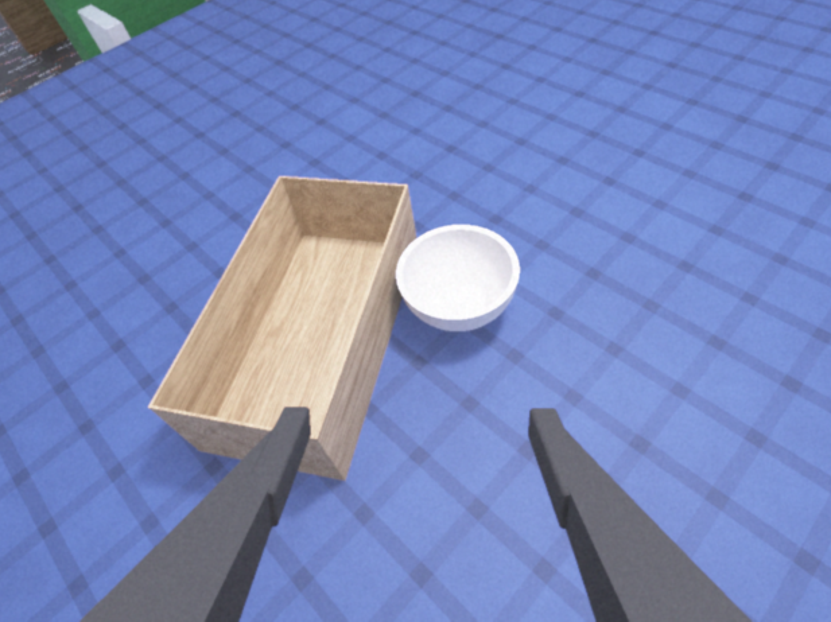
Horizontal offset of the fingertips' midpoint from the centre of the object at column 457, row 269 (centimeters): 20.5 cm
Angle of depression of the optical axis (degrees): 54 deg
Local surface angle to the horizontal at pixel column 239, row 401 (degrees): 0 deg
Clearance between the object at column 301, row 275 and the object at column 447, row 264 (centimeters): 0.5 cm
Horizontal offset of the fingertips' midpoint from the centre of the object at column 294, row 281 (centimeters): 21.4 cm
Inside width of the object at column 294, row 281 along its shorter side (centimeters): 11.5 cm
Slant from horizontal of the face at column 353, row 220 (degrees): 90 deg
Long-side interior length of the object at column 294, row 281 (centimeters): 22.4 cm
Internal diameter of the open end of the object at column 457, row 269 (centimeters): 8.7 cm
